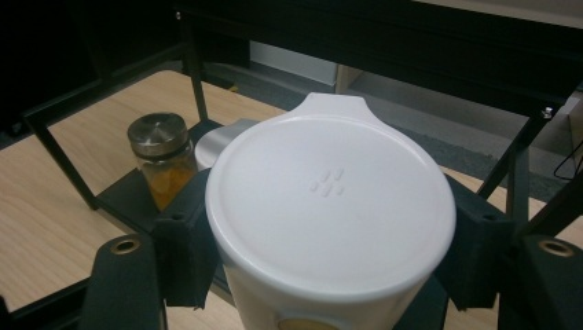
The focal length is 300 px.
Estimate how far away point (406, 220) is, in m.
0.067
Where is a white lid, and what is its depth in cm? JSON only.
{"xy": [330, 209], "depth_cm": 6.8}
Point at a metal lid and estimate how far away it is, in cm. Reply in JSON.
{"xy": [157, 132], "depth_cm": 30.6}
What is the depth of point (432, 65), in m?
0.259
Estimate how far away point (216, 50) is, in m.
1.902
